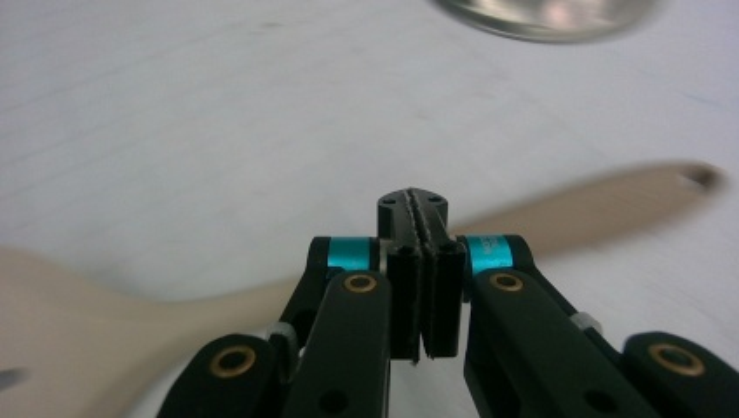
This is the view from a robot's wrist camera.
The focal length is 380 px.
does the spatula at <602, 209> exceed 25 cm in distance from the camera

no

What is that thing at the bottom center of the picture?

A black robotic gripper

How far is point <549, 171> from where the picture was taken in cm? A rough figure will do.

15 cm

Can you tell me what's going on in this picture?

A black robotic gripper with its jaws closed is positioned over a beige spatula-like utensil on a whitish surface, with part of a shiny metallic object at the top.

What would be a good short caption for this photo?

Robot gripper above a beige utensil

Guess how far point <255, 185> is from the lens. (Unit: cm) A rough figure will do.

16 cm

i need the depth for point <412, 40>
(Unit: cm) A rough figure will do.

20 cm

